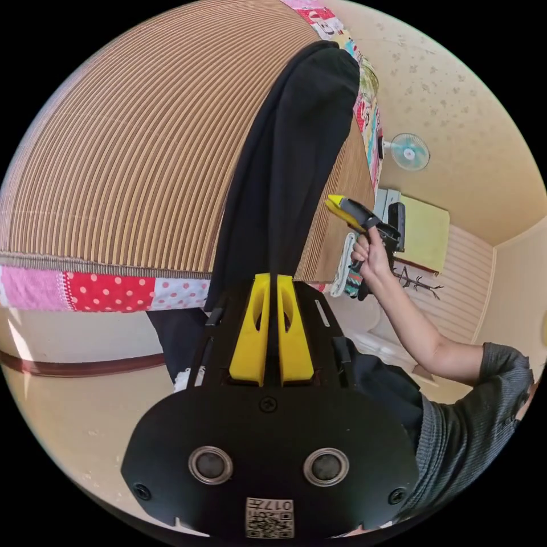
Q1. Which of the point at <140, 246> or the point at <236, 170> is the shorter distance from the camera?
A1. point at <140, 246>

Q2. Who's farther from the camera here, the point at <149, 219> or the point at <206, 229>?
A2. point at <206, 229>

Q3. Depth check: which is nearer the camera, the point at <408, 187> or the point at <162, 222>?
A3. point at <162, 222>

Q4. depth of the point at <297, 359>
Report lengths in inches. Just the number.
A4. 2.6

Q5. If you stretched a string from the point at <297, 359> straight to the point at <408, 187>, how long would it be, in inches? Just the number.
A5. 105.0

Q6. What is the true 3D distance from the point at <236, 170> to the point at <140, 246>, in inches? Just the number.
A6. 6.1

Q7. What's the straight distance from the point at <206, 229> over to the point at <162, 222>, in inches? Just the number.
A7. 2.3

